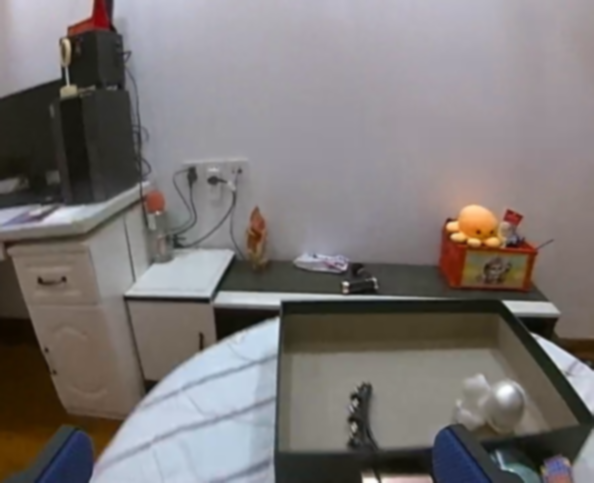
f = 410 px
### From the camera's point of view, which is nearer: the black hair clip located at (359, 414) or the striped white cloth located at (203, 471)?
striped white cloth

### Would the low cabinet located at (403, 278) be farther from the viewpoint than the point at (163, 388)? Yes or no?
yes

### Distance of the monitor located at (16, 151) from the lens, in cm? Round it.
133

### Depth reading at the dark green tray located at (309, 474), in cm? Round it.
26

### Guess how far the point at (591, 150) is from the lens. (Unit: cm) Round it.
138

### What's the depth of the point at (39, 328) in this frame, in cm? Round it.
113

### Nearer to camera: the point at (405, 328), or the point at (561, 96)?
point at (405, 328)

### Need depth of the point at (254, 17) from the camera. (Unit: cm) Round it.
133

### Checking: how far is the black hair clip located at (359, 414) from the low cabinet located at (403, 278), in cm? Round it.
113

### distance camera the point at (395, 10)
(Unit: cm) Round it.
130

